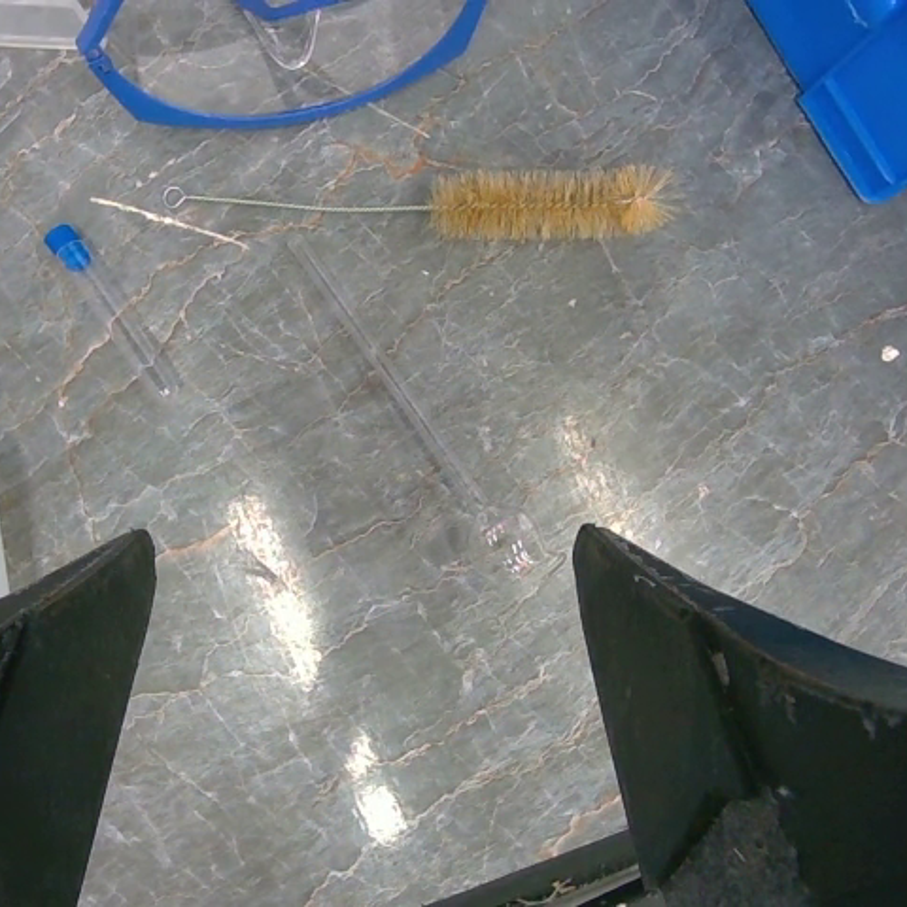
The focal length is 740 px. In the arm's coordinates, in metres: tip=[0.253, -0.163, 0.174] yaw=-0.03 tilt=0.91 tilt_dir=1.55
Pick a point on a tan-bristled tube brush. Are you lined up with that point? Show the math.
Tan-bristled tube brush: pixel (522, 206)
Spot straight below the gripper: (373, 513)
Gap right in the image ≈ 0.059 m
Gap up in the image ≈ 0.122 m
Image right, in the arm's axes = (cos(yaw), sin(yaw)) = (cos(-0.03), sin(-0.03)) = (1.000, -0.030)
Image up, in the arm's axes = (-sin(yaw), cos(yaw)) = (0.030, 1.000)
Move = gap right · image right + gap up · image up = 0.059 · (1.000, -0.030) + 0.122 · (0.030, 1.000) = (0.063, 0.120) m
Goal = tip + move = (0.253, -0.163) + (0.063, 0.120) = (0.316, -0.043) m
Distance to move = √(0.063² + 0.120²) = 0.136 m
Lined up (within 0.02 m)? 0.136 ≥ 0.02, so no
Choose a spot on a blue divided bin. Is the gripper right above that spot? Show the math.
Blue divided bin: pixel (875, 65)
Spot straight below the gripper: (373, 513)
Gap right in the image ≈ 0.185 m
Gap up in the image ≈ 0.166 m
Image right, in the arm's axes = (cos(yaw), sin(yaw)) = (cos(-0.03), sin(-0.03)) = (1.000, -0.030)
Image up, in the arm's axes = (-sin(yaw), cos(yaw)) = (0.030, 1.000)
Move = gap right · image right + gap up · image up = 0.185 · (1.000, -0.030) + 0.166 · (0.030, 1.000) = (0.190, 0.160) m
Goal = tip + move = (0.253, -0.163) + (0.190, 0.160) = (0.443, -0.003) m
Distance to move = √(0.190² + 0.160²) = 0.248 m
Lined up (within 0.02 m)? 0.248 ≥ 0.02, so no
